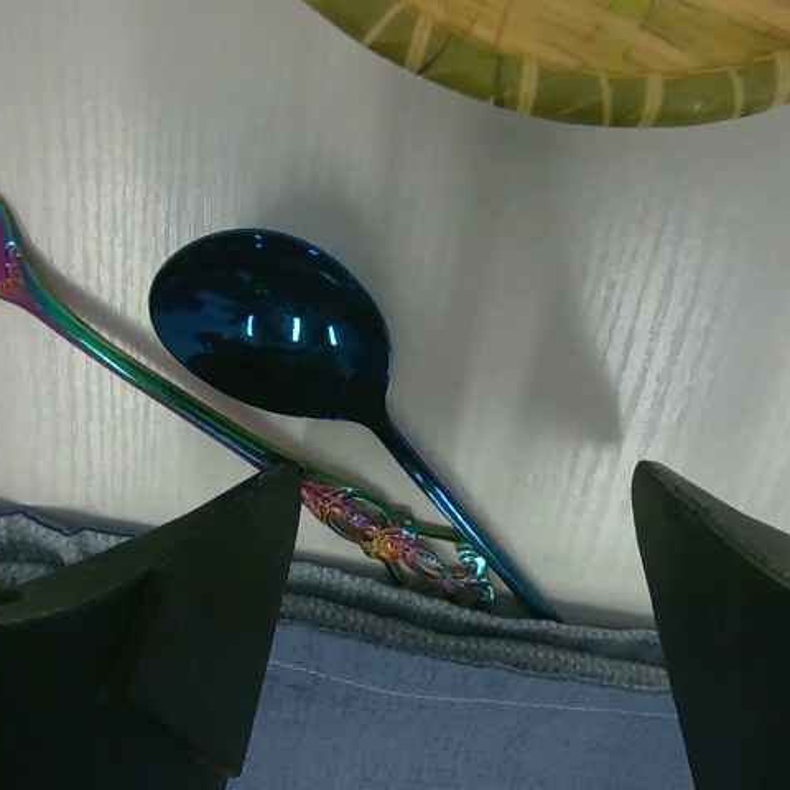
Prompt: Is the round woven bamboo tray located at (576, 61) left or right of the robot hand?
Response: Right

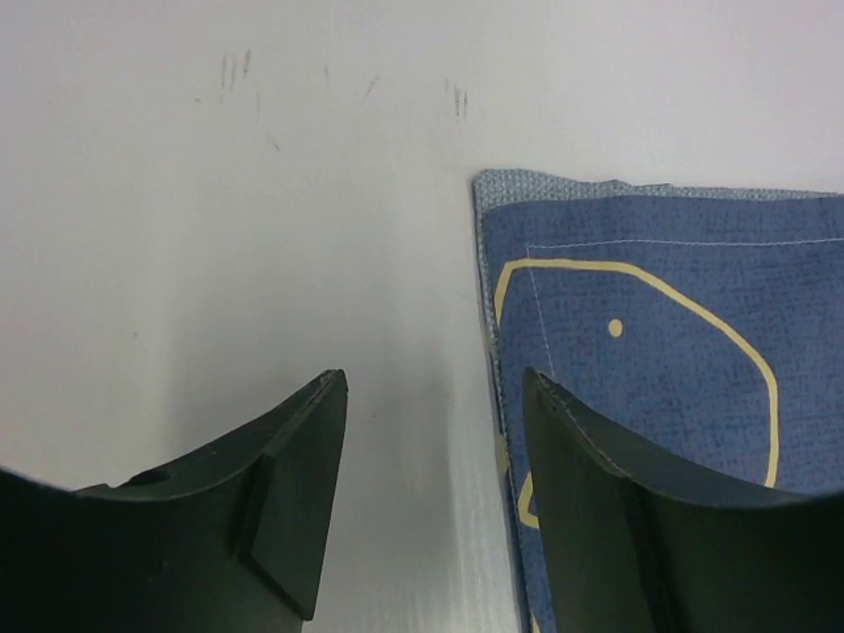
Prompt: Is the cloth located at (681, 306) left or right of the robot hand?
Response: Right

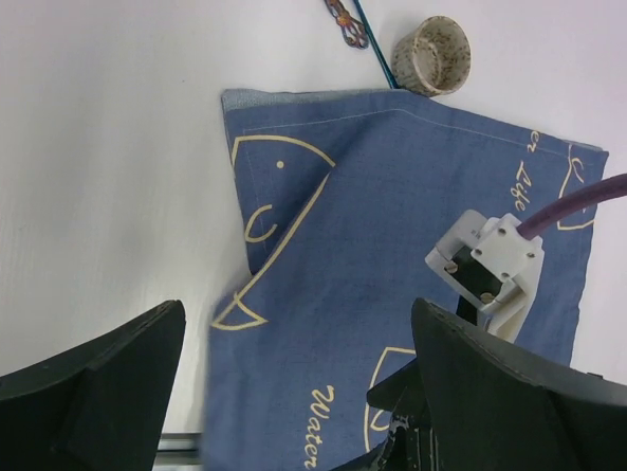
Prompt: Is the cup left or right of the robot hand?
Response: Right

